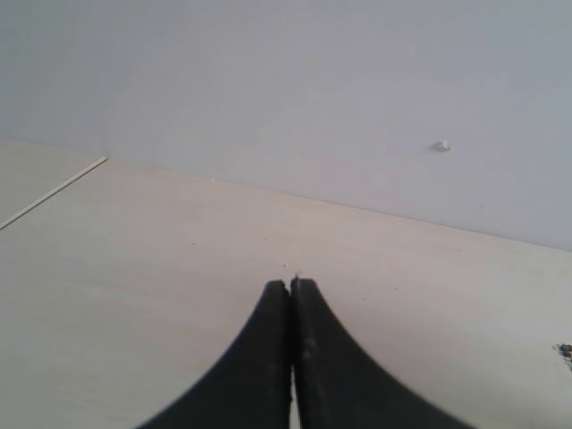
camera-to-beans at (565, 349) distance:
47.6cm
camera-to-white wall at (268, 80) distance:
61.3cm
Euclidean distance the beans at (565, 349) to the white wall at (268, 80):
47.8cm
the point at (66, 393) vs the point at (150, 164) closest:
the point at (66, 393)
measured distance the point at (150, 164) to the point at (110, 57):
17.3cm
